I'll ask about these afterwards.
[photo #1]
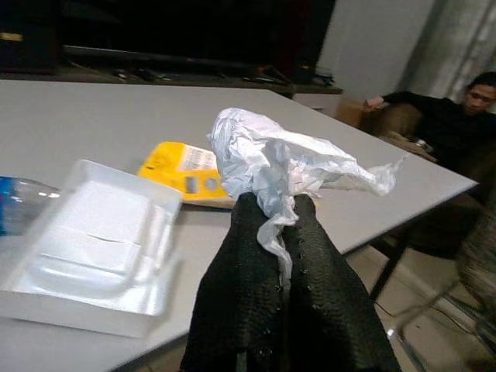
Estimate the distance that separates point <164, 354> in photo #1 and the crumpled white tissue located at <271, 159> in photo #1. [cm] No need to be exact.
19 cm
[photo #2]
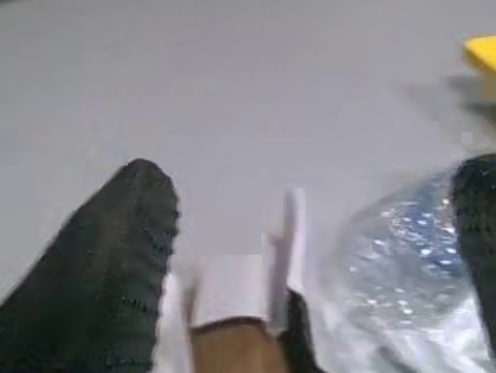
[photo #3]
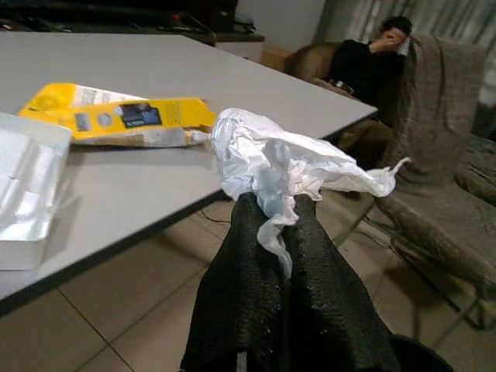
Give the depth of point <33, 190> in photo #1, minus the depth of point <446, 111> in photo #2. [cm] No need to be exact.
-11 cm
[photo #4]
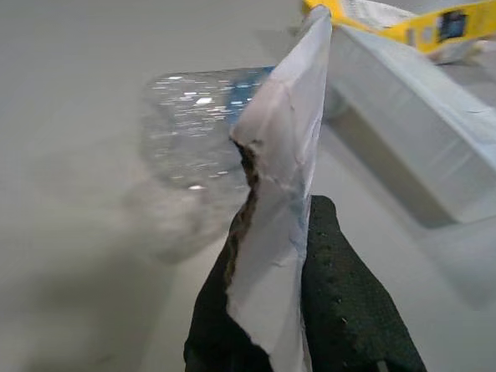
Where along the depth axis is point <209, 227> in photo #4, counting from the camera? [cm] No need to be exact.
17 cm
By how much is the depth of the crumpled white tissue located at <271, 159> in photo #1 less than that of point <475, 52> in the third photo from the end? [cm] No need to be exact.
27 cm
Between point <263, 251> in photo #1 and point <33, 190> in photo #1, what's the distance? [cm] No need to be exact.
29 cm
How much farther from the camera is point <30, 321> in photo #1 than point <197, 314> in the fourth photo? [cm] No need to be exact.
14 cm
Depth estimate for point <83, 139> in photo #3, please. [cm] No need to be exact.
32 cm
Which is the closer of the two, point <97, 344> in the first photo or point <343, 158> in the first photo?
point <343, 158> in the first photo
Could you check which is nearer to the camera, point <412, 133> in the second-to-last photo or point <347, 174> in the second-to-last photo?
point <347, 174> in the second-to-last photo
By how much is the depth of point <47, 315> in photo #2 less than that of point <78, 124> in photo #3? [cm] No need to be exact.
25 cm
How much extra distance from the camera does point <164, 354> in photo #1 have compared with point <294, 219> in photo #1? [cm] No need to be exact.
15 cm
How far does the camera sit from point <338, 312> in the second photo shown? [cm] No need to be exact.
23 cm
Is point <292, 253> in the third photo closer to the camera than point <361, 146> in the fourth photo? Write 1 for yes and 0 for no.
1
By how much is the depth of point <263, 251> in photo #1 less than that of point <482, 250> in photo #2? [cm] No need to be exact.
3 cm
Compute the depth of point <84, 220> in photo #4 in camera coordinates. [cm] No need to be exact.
16 cm
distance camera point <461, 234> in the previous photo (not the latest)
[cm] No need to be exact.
82 cm
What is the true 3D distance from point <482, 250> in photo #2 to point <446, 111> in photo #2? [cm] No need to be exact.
31 cm
